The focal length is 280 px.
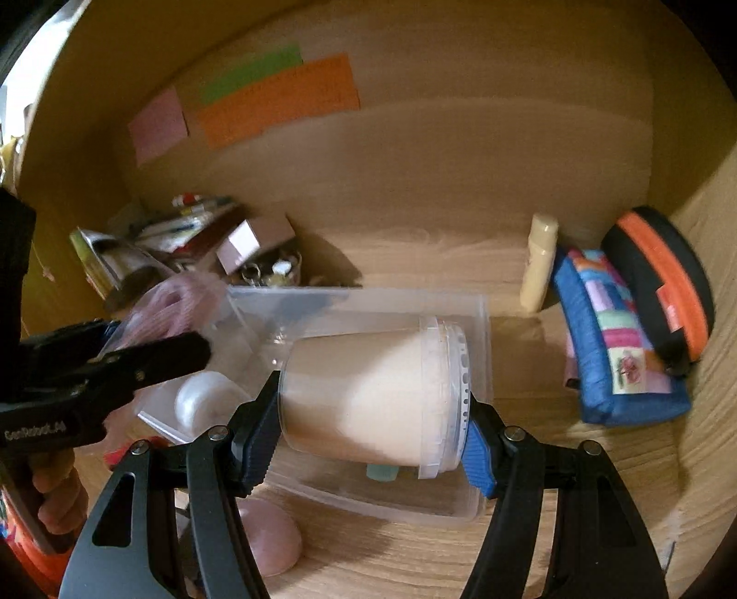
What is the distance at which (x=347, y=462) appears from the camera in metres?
0.20

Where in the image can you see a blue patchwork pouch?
[613,350]

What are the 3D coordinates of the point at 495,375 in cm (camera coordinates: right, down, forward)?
(11.6, 6.1, 22.8)

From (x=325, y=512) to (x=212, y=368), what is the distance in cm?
17.6

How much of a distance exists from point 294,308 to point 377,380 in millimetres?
188

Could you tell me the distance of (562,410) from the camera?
0.18 meters

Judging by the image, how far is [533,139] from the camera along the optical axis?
0.20 m

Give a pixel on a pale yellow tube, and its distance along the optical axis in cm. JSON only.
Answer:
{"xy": [539, 258], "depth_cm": 22.6}

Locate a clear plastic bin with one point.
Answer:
(479, 332)

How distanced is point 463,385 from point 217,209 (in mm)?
340

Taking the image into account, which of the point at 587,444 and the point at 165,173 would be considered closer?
the point at 587,444

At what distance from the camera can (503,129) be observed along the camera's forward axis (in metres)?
0.20

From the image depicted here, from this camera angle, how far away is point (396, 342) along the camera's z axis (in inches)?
4.00

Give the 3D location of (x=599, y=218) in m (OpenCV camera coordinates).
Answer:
(0.254, -0.095, 0.218)

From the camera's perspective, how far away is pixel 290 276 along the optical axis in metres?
0.31

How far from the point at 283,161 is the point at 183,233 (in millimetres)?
143

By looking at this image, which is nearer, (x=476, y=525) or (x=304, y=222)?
(x=476, y=525)

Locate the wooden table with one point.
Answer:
(631, 478)

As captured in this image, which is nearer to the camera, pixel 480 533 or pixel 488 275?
pixel 480 533

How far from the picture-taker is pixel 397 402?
0.09 metres

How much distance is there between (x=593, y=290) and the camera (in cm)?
18.4
